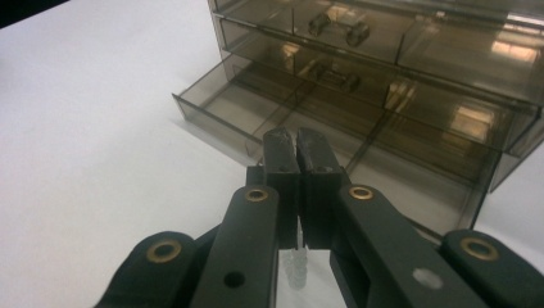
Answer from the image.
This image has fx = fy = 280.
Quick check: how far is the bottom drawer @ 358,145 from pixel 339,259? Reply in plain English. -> The vector from the bottom drawer @ 358,145 to pixel 339,259 has a length of 14.9 cm.
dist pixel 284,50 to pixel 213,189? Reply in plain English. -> The estimated distance from pixel 213,189 to pixel 284,50 is 11.5 cm.
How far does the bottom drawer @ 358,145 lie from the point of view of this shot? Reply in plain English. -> From the lens, the bottom drawer @ 358,145 is about 21.5 cm away.
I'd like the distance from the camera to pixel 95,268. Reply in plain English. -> Measured from the camera, pixel 95,268 is 17.3 cm away.
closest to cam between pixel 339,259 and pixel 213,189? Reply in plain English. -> Between pixel 339,259 and pixel 213,189, the one that comes first in depth is pixel 339,259.
